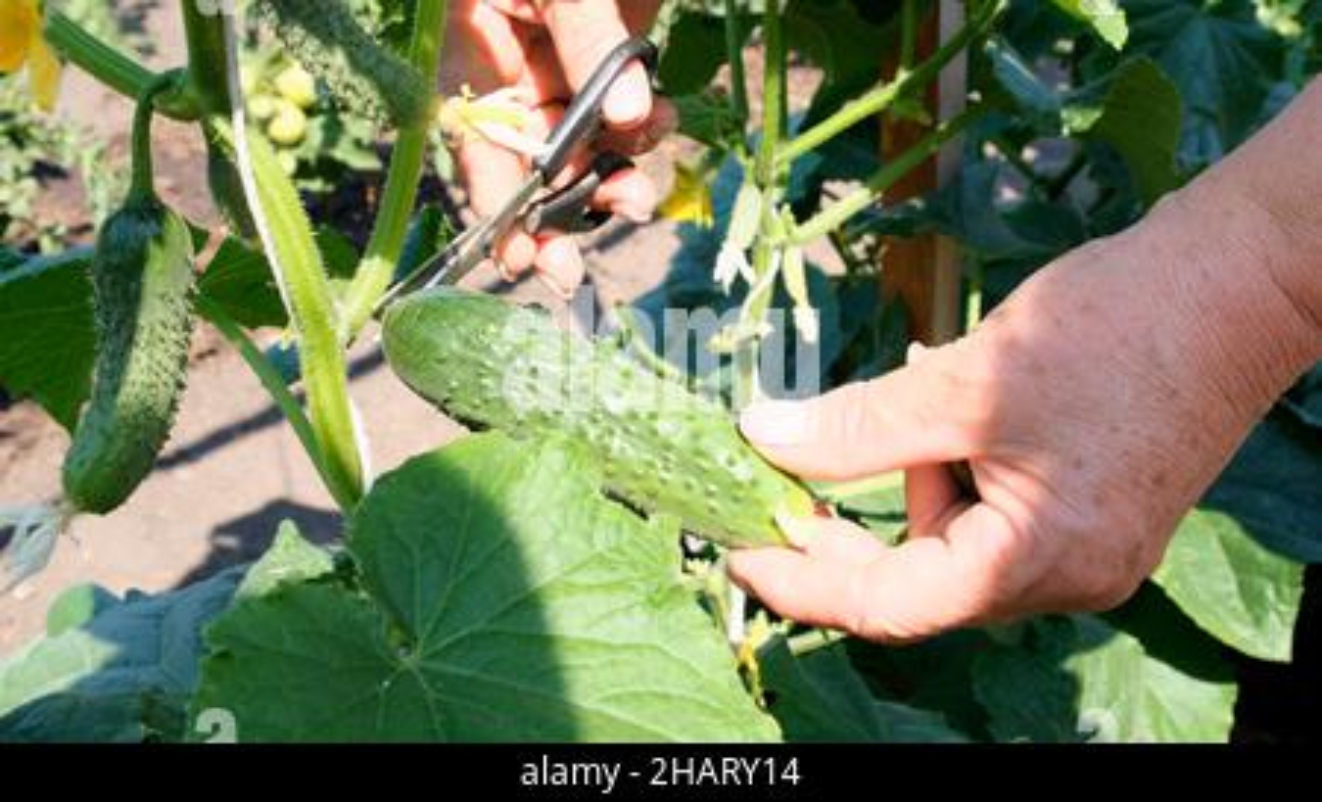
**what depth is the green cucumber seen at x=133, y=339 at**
62.6 centimetres

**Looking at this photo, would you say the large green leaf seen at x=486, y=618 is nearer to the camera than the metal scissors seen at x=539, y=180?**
yes

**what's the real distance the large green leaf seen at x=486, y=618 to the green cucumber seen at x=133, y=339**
11.1 centimetres

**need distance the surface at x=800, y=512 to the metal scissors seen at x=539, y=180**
12.7 centimetres

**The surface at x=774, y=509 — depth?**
70.3 centimetres

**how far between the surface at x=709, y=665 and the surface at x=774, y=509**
9.8 centimetres

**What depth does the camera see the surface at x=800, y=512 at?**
70.6 centimetres

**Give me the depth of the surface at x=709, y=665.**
61.2 centimetres

